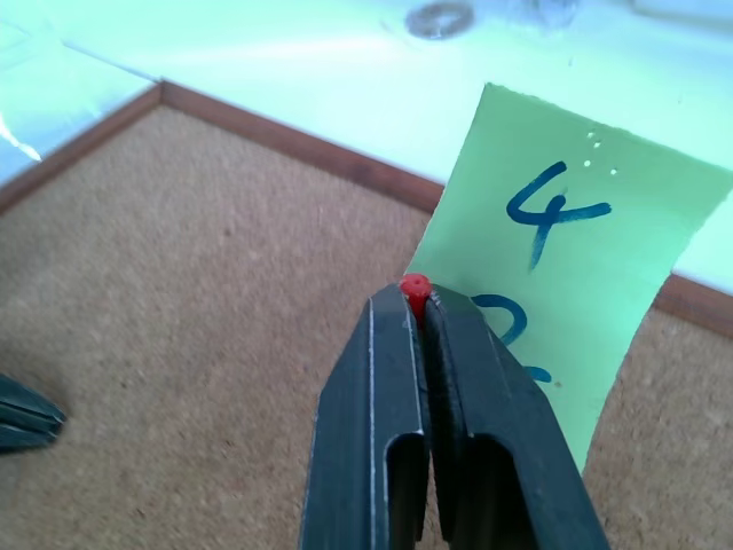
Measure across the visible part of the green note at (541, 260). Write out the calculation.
Real size ~ 5.0 cm
Endpoints: (438, 206), (643, 314)
Size in the image = sqrt((643 - 438)**2 + (314 - 206)**2) = 232 px
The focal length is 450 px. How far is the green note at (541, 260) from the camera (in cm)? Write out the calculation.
Depth = focal length * real size / size in the image = 450 * 5.0 / 232 = 9.7 cm
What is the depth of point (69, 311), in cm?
19.0
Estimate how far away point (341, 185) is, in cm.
22.1
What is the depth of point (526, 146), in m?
0.096
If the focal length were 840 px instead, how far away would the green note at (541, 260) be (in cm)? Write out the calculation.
Depth = focal length * real size / size in the image = 840 * 5.0 / 232 = 18.1 cm
